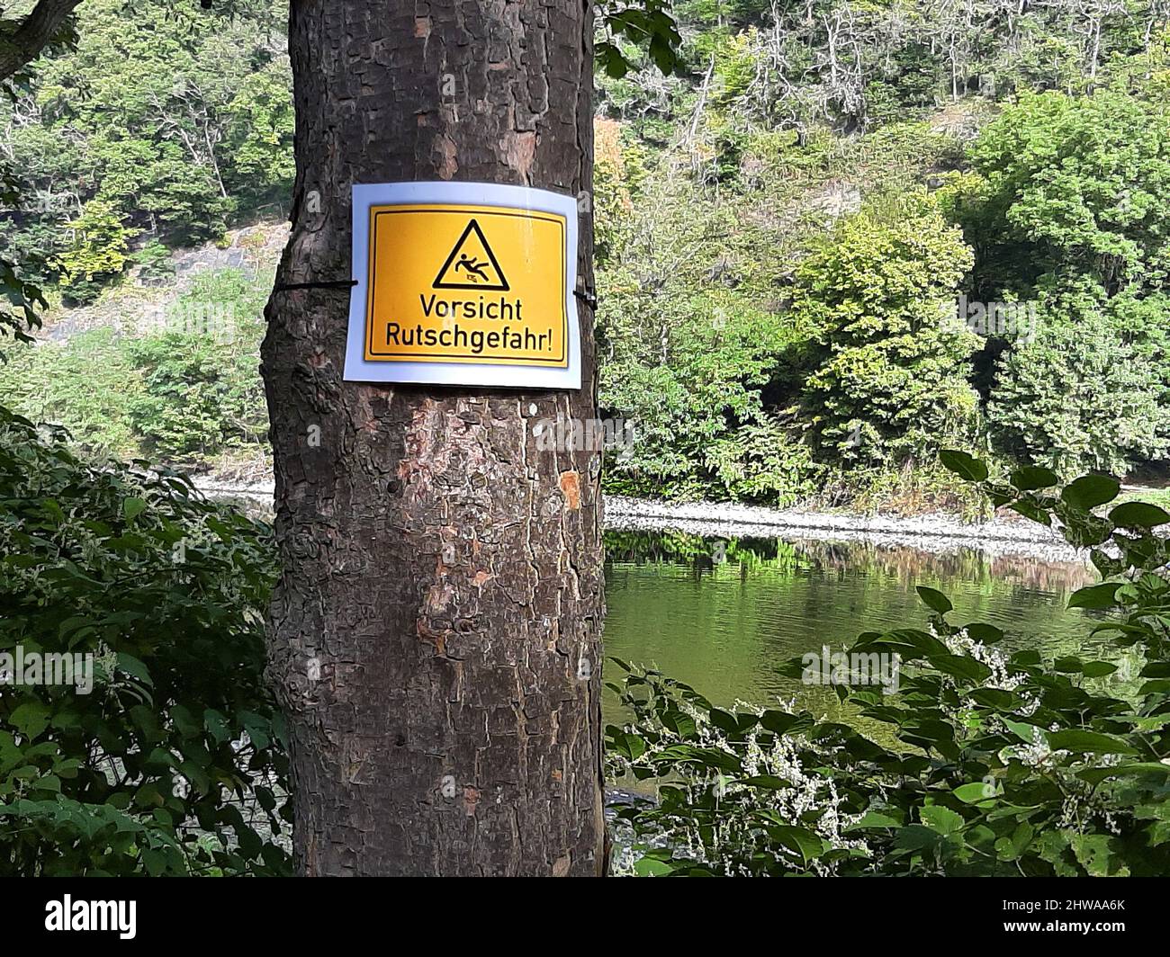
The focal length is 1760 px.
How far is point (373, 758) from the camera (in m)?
1.85
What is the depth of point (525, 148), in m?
1.86
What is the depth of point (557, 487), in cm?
186.9
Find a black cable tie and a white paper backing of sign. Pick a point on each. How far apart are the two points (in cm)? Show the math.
Black cable tie: pixel (316, 284), depth ≈ 187.3 cm
White paper backing of sign: pixel (455, 370), depth ≈ 185.6 cm
Offset in the image plane ≈ 17.5 cm
Depth offset = 187.3 - 185.6 = 1.7 cm
Distance = √(offset in the image plane² + depth offset²) = √(17.5² + 1.7²) = 17.6 cm
